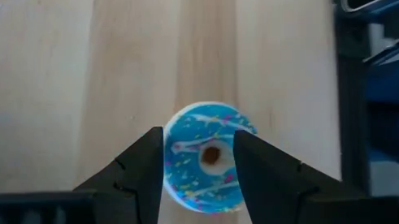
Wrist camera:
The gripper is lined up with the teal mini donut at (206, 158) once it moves 0.2 cm to the right and 0.7 cm down.
